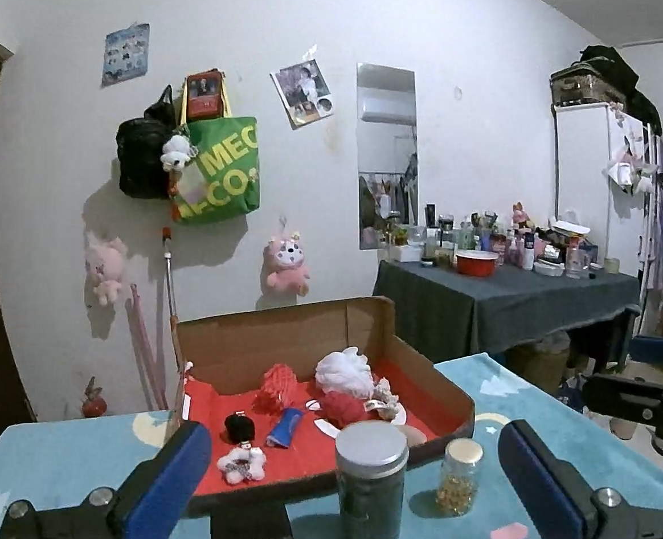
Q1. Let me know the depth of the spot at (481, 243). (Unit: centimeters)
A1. It's about 147.9 cm away.

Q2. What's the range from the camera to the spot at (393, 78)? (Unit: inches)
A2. Around 56.6 in.

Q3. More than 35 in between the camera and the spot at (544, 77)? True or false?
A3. true

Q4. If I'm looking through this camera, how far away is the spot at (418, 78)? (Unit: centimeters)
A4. Estimated at 146.8 cm.

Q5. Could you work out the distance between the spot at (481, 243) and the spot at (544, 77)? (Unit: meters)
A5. Somewhere around 1.316 m.

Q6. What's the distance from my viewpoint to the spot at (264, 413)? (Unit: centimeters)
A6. Estimated at 47.9 cm.

